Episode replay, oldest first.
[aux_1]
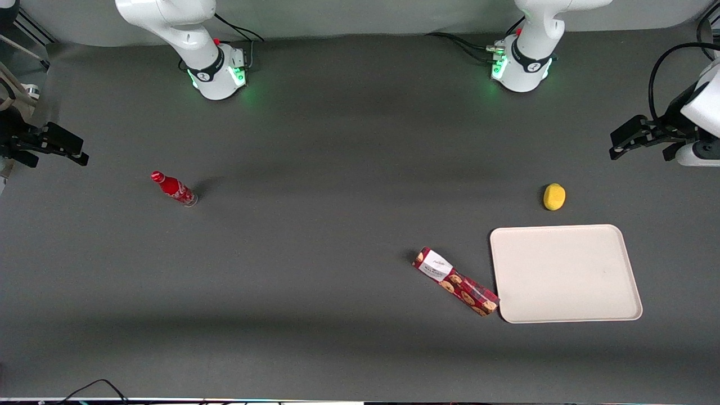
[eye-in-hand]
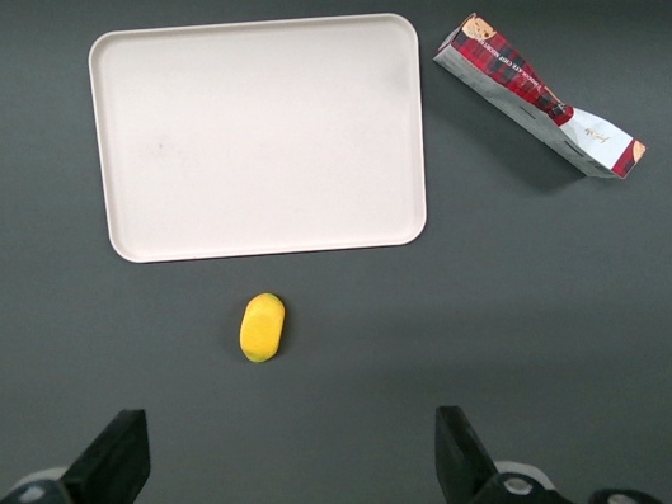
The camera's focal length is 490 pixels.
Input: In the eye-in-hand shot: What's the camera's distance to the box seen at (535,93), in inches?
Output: 19.6 inches
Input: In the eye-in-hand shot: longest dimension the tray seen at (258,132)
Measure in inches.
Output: 15.0 inches
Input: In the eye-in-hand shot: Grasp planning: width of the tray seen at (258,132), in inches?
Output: 10.7 inches
